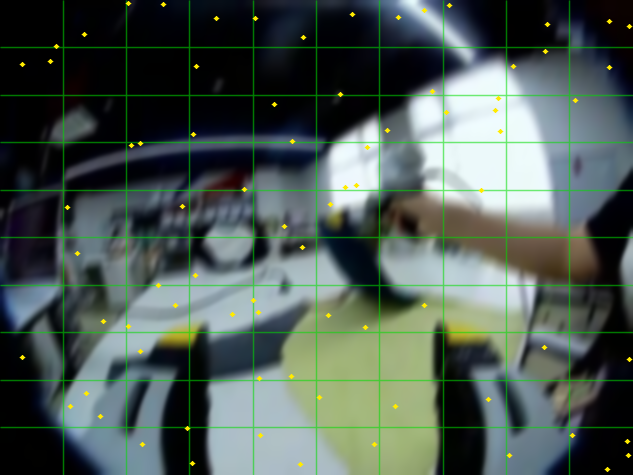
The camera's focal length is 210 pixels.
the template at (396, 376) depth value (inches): 8.0
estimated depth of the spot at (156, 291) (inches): 23.3
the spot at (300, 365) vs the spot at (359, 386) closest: spot at (359, 386)
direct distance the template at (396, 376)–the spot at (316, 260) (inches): 33.6
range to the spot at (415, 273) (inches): 24.9
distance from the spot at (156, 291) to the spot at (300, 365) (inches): 27.8
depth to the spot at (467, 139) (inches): 72.5
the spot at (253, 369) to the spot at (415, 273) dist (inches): 22.3
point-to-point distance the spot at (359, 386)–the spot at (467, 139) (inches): 105.7
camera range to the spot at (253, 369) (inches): 9.4
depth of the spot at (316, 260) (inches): 41.2
